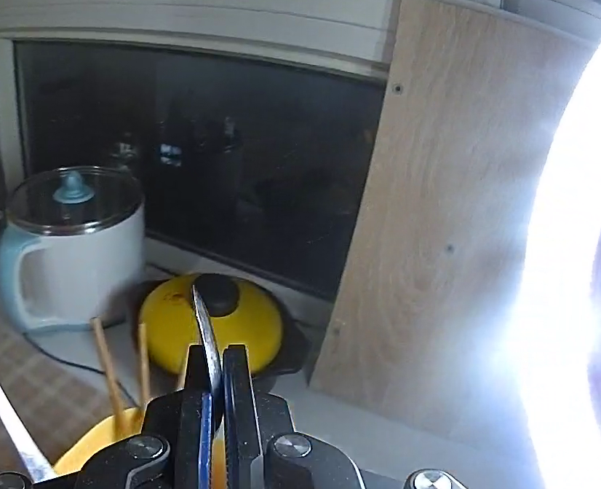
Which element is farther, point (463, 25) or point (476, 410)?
point (476, 410)

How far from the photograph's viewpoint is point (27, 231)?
1.352 feet

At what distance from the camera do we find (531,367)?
17.7 centimetres

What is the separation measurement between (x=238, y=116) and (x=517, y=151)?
325mm

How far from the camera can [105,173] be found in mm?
529

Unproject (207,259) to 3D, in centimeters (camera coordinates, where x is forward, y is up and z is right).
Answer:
(63.4, -2.2, -13.3)

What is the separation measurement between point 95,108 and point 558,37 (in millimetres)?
592

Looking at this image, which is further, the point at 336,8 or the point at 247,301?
the point at 247,301

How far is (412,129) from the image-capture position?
1.209 feet

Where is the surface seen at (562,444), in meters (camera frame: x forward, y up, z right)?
(0.161, -0.086, 0.121)

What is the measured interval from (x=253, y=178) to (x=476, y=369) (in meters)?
0.34

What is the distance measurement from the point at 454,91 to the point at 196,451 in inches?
13.72

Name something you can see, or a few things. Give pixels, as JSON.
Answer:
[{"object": "yellow bin", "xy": [91, 444]}]

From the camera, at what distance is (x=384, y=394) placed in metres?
0.47

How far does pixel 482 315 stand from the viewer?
401 millimetres

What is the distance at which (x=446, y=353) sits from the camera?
0.43 meters

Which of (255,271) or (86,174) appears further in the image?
(255,271)

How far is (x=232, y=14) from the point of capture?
1.311ft
